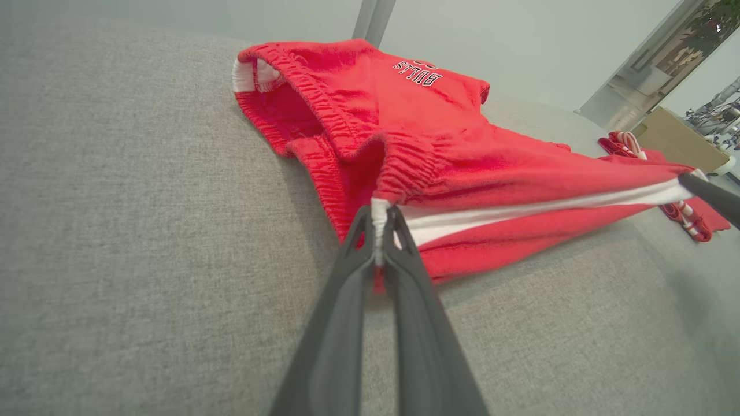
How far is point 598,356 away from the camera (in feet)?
0.559

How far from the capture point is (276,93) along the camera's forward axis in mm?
196

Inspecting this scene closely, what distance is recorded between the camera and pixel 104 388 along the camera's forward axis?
88 millimetres

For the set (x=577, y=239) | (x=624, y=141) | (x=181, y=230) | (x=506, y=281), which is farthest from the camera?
(x=624, y=141)

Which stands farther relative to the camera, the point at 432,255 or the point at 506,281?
the point at 506,281

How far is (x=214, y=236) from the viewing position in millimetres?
132

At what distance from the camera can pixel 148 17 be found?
1.488 feet

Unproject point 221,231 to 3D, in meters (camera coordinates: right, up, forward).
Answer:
(-0.073, -0.016, 0.135)

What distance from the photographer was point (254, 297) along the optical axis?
122 mm

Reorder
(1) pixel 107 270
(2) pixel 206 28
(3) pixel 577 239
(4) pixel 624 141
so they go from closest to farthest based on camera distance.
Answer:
(1) pixel 107 270
(3) pixel 577 239
(4) pixel 624 141
(2) pixel 206 28

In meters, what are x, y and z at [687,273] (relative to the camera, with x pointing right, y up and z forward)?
(0.337, -0.081, 0.283)

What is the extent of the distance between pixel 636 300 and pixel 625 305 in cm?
1.9

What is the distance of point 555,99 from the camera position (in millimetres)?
1012

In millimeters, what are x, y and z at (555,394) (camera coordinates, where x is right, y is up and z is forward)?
(98, -105, 145)

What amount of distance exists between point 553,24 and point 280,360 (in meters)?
1.008

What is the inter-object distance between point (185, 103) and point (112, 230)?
102 millimetres

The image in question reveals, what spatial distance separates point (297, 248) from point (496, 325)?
0.387 ft

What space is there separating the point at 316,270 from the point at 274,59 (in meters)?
0.128

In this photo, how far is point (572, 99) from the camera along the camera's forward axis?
1042 millimetres

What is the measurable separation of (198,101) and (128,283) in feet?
0.422

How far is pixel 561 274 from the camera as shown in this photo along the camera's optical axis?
20.0 centimetres

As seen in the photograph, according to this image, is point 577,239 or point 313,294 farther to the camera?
point 577,239

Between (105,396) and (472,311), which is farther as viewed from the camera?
(472,311)
